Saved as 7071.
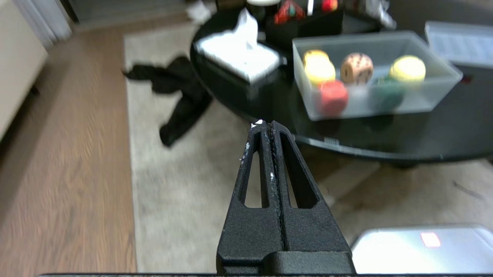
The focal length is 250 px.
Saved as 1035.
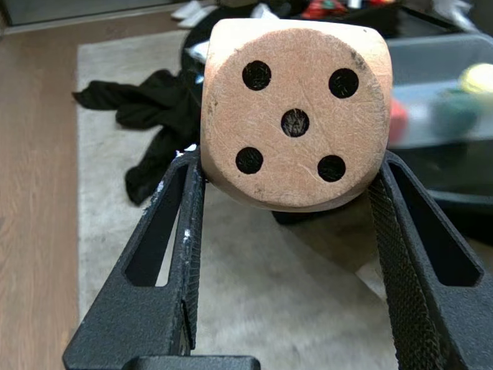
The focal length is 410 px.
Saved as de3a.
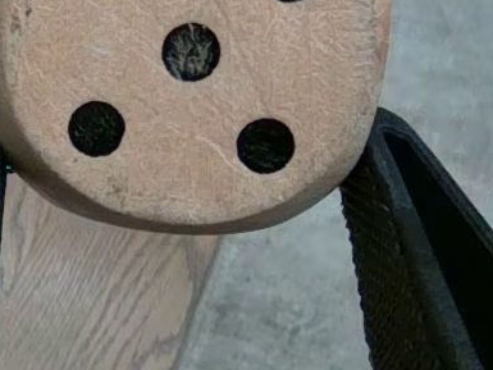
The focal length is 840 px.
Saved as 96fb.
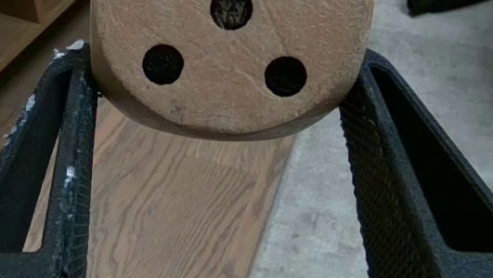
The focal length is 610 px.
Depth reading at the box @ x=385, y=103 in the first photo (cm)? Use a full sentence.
The picture puts the box @ x=385, y=103 in the first photo at a depth of 45.9 centimetres.
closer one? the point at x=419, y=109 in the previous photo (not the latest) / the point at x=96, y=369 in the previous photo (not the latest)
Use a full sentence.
Of the point at x=419, y=109 in the previous photo (not the latest) and the point at x=96, y=369 in the previous photo (not the latest), the camera is closer to the point at x=96, y=369 in the previous photo (not the latest).
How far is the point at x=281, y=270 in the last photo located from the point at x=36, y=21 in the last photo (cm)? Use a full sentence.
A straight line from the point at x=281, y=270 in the last photo to the point at x=36, y=21 in the last photo would be 60.8 centimetres long.
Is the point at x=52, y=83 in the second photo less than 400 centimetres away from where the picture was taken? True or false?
true
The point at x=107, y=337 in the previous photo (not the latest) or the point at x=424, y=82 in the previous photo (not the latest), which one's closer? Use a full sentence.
When the point at x=424, y=82 in the previous photo (not the latest) and the point at x=107, y=337 in the previous photo (not the latest) are compared by distance to the camera, the closer is the point at x=107, y=337 in the previous photo (not the latest).
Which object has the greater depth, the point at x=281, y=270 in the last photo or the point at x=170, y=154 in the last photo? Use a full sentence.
Between the point at x=281, y=270 in the last photo and the point at x=170, y=154 in the last photo, the greater distance from the camera belongs to the point at x=170, y=154 in the last photo.
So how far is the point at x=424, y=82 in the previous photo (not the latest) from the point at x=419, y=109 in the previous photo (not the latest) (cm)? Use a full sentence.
The 3D distance between the point at x=424, y=82 in the previous photo (not the latest) and the point at x=419, y=109 in the previous photo (not the latest) comes to 3.7 centimetres.
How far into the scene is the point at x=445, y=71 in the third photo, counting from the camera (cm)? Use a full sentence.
As far as I can tell, the point at x=445, y=71 in the third photo is 94.1 centimetres from the camera.
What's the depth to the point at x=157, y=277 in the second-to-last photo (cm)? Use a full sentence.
The point at x=157, y=277 in the second-to-last photo lies at roughly 78.4 centimetres from the camera.
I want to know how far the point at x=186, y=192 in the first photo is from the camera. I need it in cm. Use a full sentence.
The estimated depth of the point at x=186, y=192 in the first photo from the camera is 86.3 centimetres.
